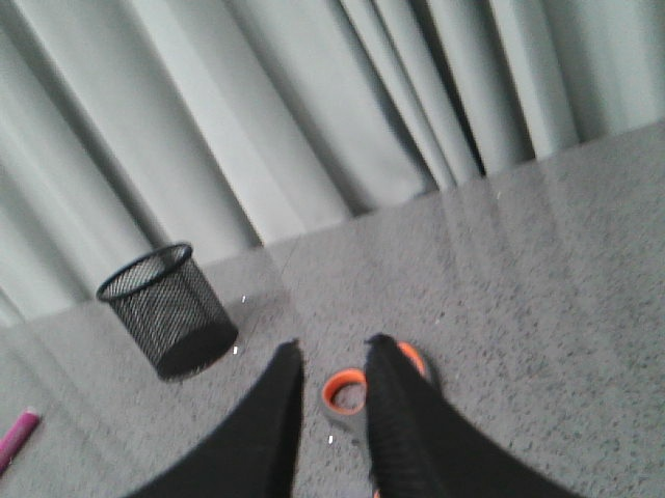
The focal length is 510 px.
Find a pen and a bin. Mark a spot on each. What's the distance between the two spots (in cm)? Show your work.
Pen: at (16, 435), depth ≈ 46.1 cm
Bin: at (166, 310), depth ≈ 44.2 cm
Difference in the image plane ≈ 18.2 cm
Depth difference = 46.1 − 44.2 = 1.9 cm
Distance = √(difference in the image plane² + depth difference²) = √(18.2² + 1.9²) = 18.3 cm
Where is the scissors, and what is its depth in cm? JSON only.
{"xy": [344, 420], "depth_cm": 30.8}
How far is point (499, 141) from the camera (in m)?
0.595
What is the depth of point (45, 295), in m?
0.773
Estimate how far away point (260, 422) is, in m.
0.078
